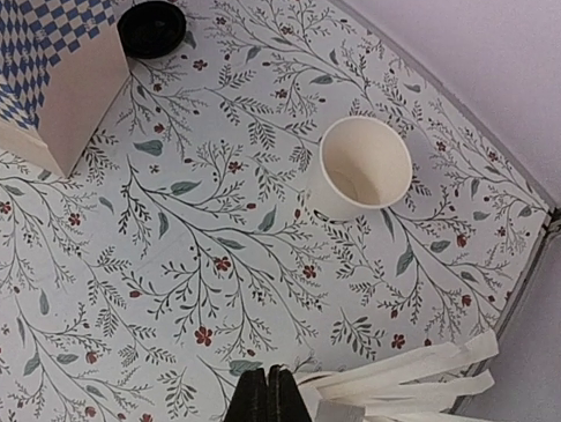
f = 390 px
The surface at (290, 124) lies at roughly 17.9 inches from the camera.
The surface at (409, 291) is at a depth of 16.7 inches.
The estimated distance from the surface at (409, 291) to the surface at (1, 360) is 17.6 inches.
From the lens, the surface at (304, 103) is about 18.3 inches away.
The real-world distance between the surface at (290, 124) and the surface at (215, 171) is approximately 4.2 inches.
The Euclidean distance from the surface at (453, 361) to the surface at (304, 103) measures 13.9 inches.
